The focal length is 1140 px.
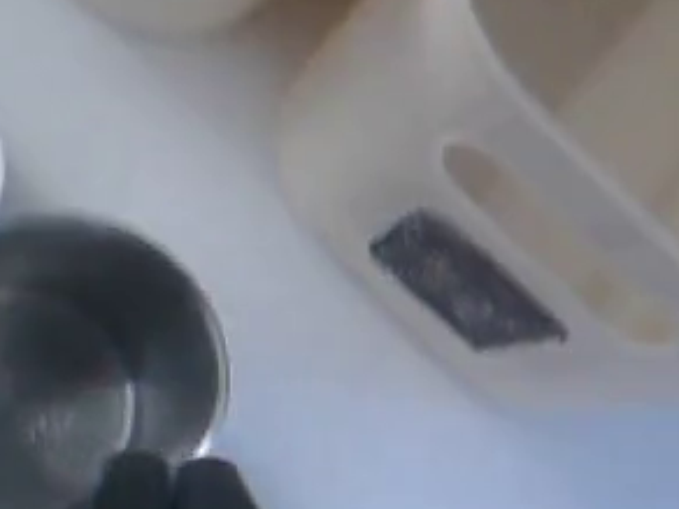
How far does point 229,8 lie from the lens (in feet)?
1.161

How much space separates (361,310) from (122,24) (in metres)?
0.123

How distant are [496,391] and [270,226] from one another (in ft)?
0.305

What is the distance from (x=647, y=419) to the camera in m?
0.411

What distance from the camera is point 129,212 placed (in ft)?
1.194

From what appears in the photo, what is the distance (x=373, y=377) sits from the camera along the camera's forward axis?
0.377 m

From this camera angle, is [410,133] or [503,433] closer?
[410,133]

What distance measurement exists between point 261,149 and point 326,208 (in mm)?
34

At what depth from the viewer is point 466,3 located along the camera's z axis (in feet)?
0.844

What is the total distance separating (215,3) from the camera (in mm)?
347

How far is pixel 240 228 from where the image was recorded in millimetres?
377

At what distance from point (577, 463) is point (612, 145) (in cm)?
12.0

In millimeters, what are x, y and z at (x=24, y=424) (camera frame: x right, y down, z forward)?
(-92, 50, 327)

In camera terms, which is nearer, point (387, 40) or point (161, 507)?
point (161, 507)

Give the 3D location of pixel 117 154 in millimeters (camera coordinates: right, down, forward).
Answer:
(-72, -33, 369)

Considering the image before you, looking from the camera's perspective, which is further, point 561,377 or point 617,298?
point 561,377

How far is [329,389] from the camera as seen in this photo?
1.215 ft
